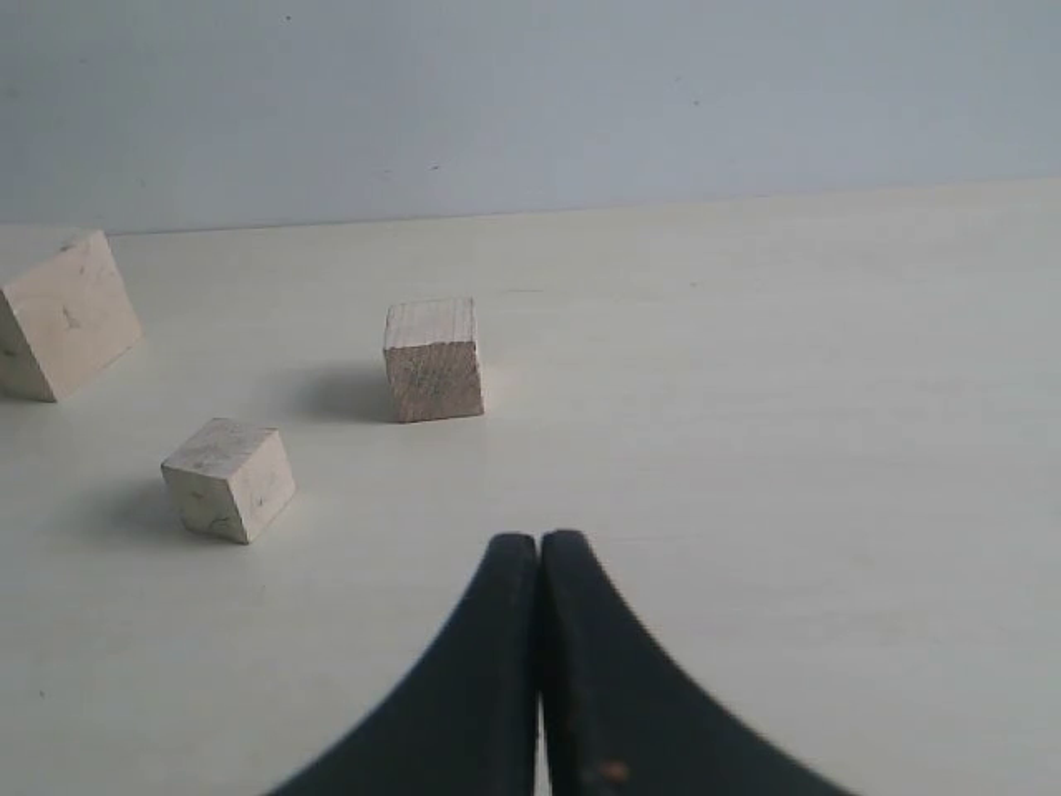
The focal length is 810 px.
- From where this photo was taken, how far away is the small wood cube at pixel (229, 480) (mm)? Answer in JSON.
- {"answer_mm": 364}
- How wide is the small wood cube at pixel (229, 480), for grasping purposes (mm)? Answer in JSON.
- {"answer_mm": 62}
